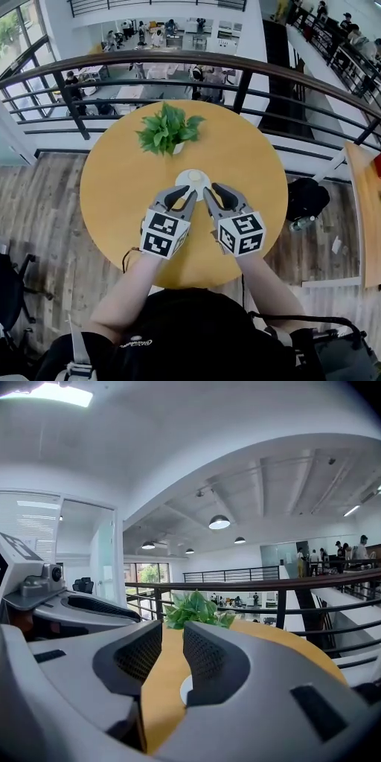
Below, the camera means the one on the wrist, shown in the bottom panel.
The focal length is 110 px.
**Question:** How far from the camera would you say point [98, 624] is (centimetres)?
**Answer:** Somewhere near 7.3 centimetres.

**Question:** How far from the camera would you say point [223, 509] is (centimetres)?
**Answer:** Somewhere near 412.5 centimetres.

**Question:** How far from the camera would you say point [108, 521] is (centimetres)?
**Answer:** Somewhere near 170.6 centimetres.

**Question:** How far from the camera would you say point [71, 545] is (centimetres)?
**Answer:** Somewhere near 231.2 centimetres.

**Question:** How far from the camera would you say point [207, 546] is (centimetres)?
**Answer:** Somewhere near 639.2 centimetres.

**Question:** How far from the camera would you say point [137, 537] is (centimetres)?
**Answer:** Somewhere near 461.7 centimetres.

